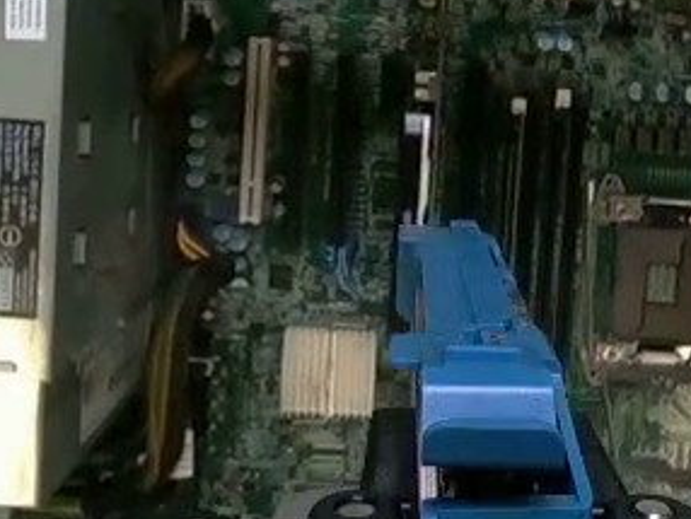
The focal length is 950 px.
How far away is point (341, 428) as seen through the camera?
47.7 centimetres

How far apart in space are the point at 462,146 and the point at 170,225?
0.14 metres

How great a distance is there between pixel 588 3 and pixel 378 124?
0.11 metres

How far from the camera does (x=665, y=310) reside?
1.499ft

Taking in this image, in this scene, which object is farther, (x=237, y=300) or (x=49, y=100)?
(x=237, y=300)

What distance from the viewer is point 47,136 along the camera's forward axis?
308mm

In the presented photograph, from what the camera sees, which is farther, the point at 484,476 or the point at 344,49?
the point at 344,49

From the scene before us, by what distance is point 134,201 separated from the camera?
1.285ft

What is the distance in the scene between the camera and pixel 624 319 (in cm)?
45.7

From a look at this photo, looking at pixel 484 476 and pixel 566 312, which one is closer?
pixel 484 476

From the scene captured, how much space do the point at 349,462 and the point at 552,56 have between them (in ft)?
0.72

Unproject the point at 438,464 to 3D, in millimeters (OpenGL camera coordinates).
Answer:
(12, -25, -121)

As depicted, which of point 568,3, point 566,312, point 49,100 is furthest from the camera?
point 566,312

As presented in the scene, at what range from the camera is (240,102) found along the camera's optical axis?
44.5 cm

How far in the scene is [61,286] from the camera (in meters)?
0.32

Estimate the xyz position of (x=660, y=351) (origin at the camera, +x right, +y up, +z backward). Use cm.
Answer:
(15.3, -4.4, -46.0)

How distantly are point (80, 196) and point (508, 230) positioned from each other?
0.668ft

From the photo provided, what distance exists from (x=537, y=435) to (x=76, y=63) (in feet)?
0.79

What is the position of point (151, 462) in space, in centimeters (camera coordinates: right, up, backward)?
(-7.8, -8.1, -40.4)

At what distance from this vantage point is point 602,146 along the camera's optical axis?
0.45 metres

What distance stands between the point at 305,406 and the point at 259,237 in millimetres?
83

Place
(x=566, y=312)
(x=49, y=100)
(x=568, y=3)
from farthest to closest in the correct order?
(x=566, y=312), (x=568, y=3), (x=49, y=100)

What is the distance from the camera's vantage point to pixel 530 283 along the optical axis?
453 mm
